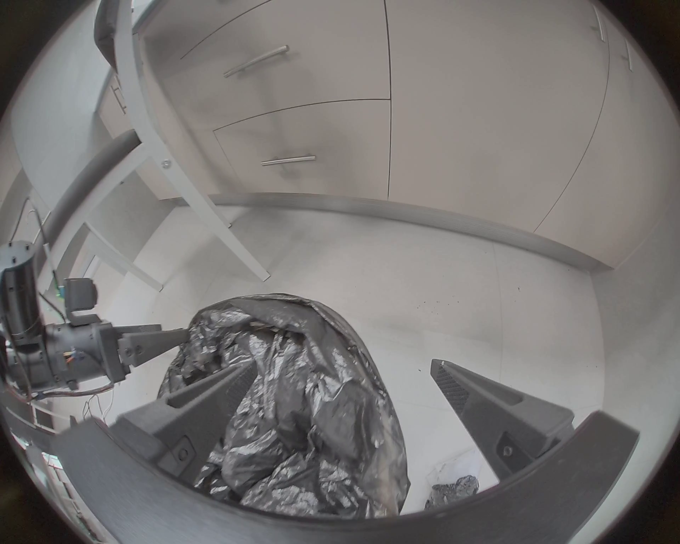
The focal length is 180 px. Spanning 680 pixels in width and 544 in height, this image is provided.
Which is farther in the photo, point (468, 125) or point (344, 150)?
point (344, 150)

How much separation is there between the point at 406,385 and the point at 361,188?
0.434m

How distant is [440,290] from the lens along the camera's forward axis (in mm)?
397

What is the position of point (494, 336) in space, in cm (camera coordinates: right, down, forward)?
(34.3, 14.4, 31.8)

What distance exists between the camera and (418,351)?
1.104ft

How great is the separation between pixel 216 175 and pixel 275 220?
259 millimetres

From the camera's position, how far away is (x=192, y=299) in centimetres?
48.0

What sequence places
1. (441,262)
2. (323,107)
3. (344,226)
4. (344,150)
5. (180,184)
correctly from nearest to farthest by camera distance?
(180,184)
(323,107)
(344,150)
(441,262)
(344,226)

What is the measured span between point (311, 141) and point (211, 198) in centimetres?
65.3

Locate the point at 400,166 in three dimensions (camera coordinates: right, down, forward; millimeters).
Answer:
(123, -214, 334)

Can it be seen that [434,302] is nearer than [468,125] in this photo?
No

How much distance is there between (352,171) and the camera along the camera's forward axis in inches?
14.96

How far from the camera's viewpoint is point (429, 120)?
0.239m

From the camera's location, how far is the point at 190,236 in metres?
0.658

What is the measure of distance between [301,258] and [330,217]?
0.171 metres

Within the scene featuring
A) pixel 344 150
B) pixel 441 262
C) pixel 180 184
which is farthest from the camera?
pixel 441 262

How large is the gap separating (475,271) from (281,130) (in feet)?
1.880

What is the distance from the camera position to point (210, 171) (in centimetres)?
48.2

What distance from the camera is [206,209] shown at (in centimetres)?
26.7

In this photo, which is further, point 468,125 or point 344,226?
point 344,226

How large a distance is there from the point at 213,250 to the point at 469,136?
0.780m

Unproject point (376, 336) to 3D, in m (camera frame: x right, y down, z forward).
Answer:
(0.075, 0.136, 0.365)

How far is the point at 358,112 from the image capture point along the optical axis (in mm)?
268
